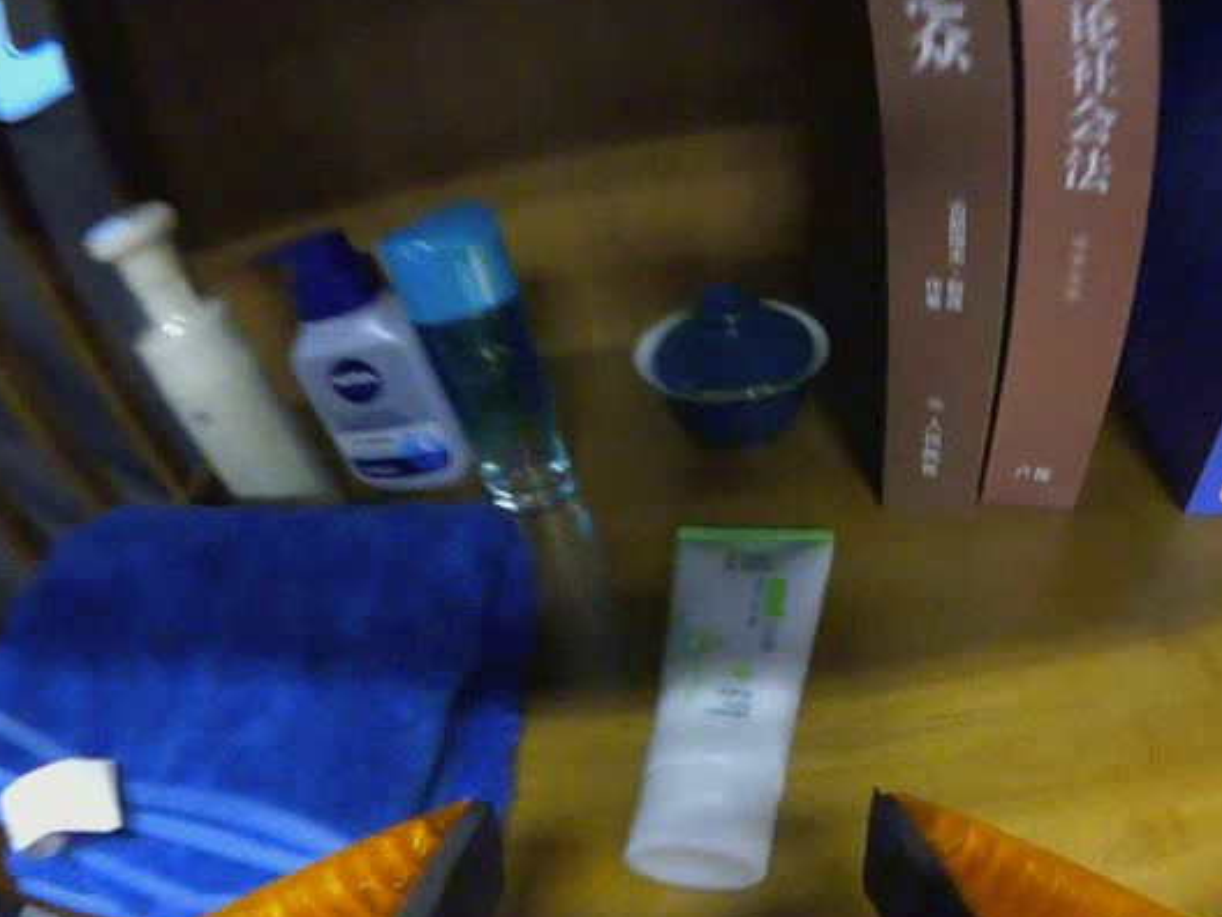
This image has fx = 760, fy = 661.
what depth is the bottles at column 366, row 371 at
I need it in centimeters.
27.4 cm
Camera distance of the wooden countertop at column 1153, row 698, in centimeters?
20.1 cm
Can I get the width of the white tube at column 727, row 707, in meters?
0.042 m
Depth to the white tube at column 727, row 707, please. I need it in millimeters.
218 mm
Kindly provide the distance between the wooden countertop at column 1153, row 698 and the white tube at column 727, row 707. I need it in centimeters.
13.7 cm
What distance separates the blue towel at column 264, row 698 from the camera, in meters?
0.175 m
